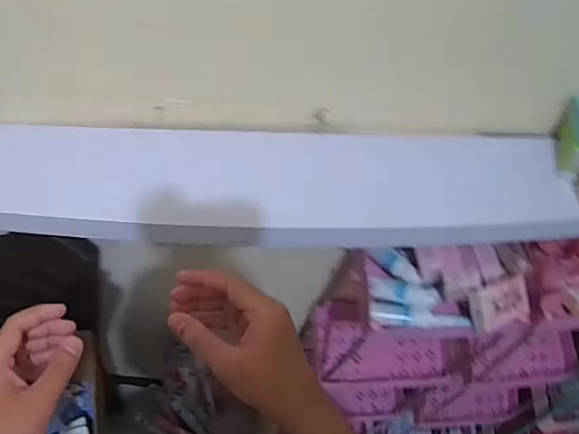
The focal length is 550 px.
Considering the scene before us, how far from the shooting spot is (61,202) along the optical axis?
61.0cm

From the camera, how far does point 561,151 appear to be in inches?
29.80

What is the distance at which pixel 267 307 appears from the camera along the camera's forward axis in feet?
1.382

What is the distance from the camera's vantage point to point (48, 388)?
0.382 meters

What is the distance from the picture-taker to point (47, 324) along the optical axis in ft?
1.400

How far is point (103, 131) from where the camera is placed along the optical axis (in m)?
0.667

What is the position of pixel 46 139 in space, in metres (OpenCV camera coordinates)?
(-0.309, -0.095, 0.644)

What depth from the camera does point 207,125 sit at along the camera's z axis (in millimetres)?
698

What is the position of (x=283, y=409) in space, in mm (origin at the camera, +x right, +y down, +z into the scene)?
(3, 148, 406)

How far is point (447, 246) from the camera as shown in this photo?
86.5 centimetres

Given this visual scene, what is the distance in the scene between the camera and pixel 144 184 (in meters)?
0.653

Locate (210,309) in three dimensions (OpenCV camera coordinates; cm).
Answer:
(-6.6, 8.3, 47.9)
